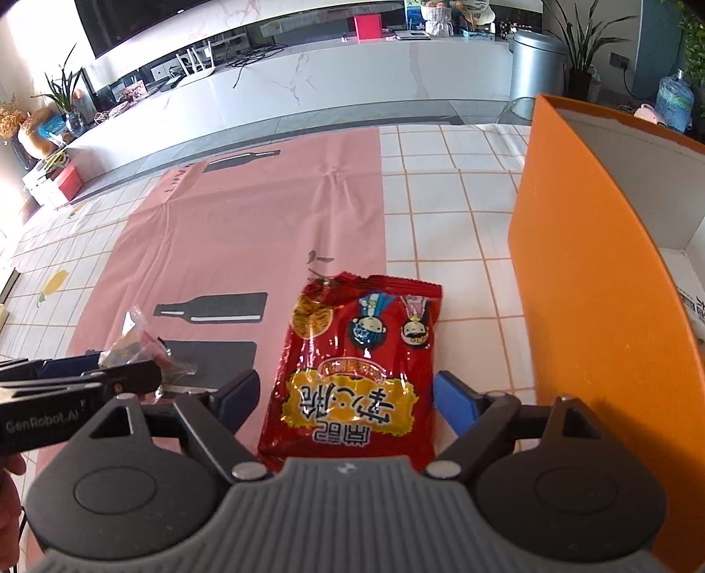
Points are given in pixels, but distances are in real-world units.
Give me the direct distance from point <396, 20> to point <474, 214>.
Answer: About 164.2 cm, straight-line.
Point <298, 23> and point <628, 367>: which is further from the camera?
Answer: Point <298, 23> is further.
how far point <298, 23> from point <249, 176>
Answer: Best guess: 154.9 cm.
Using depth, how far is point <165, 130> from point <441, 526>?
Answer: approx 188.4 cm
